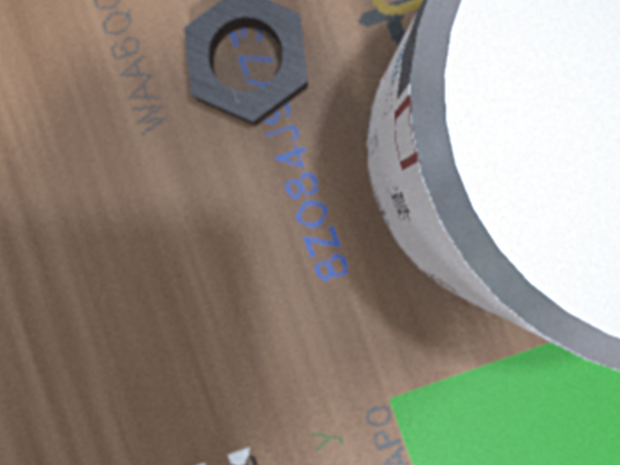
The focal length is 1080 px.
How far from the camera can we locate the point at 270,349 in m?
0.247

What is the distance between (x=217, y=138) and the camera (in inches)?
9.70

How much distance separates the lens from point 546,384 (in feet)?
0.811

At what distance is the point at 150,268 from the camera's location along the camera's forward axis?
24.7 cm

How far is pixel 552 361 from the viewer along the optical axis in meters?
0.247

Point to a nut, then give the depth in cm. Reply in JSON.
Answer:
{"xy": [228, 23], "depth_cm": 23.5}

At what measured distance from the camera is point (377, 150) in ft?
0.682

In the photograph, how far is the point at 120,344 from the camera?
24.7cm

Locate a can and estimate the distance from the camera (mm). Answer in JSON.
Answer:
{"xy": [615, 101], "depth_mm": 137}
